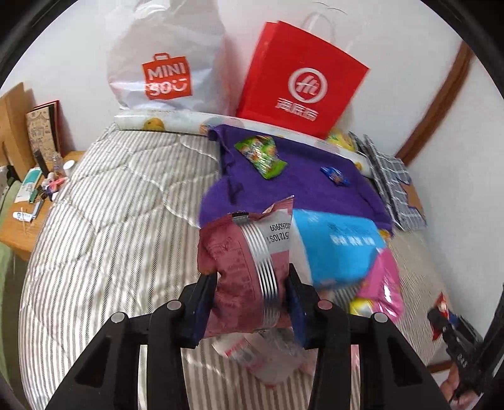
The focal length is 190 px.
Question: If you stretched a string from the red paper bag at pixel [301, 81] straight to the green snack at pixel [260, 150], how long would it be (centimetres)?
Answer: As the crow flies, the red paper bag at pixel [301, 81] to the green snack at pixel [260, 150] is 20.1 centimetres.

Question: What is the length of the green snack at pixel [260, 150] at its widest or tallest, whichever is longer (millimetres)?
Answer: Measured along its longest side, the green snack at pixel [260, 150] is about 80 millimetres.

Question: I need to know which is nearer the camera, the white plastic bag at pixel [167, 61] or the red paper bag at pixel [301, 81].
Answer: Between the white plastic bag at pixel [167, 61] and the red paper bag at pixel [301, 81], the one that comes first in depth is the white plastic bag.

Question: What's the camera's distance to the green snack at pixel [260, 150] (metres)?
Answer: The range from the camera to the green snack at pixel [260, 150] is 0.300 metres.

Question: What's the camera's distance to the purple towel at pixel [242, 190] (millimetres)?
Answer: The range from the camera to the purple towel at pixel [242, 190] is 275 millimetres.

